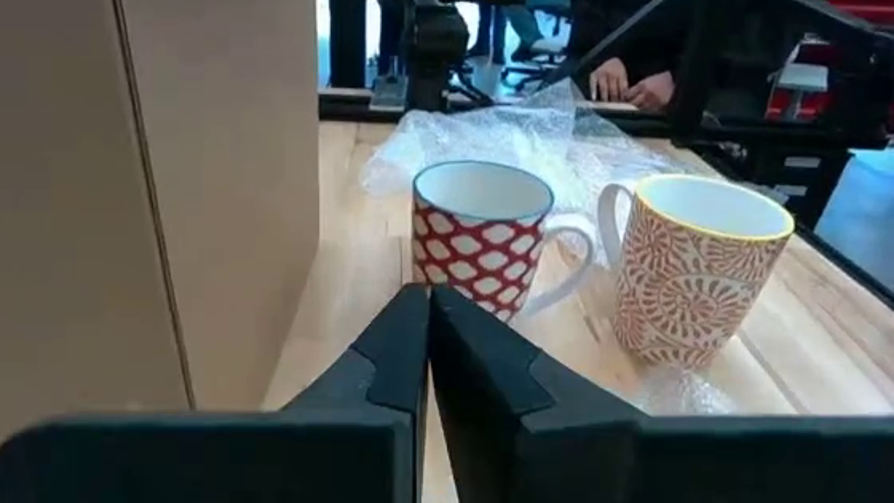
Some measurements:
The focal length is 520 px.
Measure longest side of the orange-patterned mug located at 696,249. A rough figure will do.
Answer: About 12 cm.
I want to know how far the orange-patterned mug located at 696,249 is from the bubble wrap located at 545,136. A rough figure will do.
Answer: About 43 cm.
